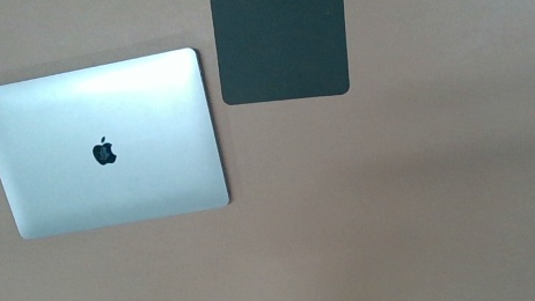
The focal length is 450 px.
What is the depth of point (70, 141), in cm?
59.5
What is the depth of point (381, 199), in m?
0.61
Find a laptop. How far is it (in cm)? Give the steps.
Pixel: (104, 145)
Endpoints: (85, 69), (116, 223)
Apparent span = sqrt((116 - 85)^2 + (223 - 69)^2) = 157 px
Physical span ≈ 21.1 cm
Distance = focal length * physical span / apparent span = 450 * 21.1 / 157 = 60.5 cm
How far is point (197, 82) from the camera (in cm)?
57.1
